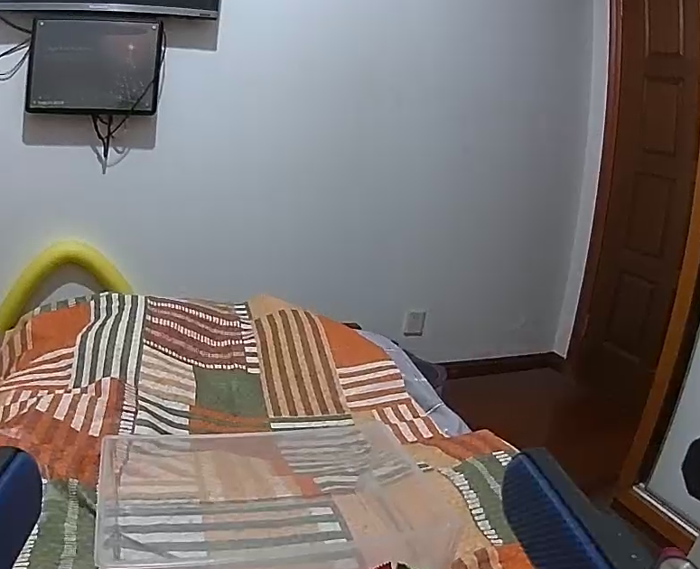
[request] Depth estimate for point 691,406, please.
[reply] Around 127 cm.
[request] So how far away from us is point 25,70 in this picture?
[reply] The camera is 135 cm from point 25,70.
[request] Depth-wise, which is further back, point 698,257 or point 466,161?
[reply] Point 466,161 is further away.
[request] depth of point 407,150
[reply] Somewhere near 196 cm.
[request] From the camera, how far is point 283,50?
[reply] It's 167 cm away.
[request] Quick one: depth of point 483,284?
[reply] Somewhere near 229 cm.
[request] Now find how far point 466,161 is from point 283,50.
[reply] 82 cm or so.
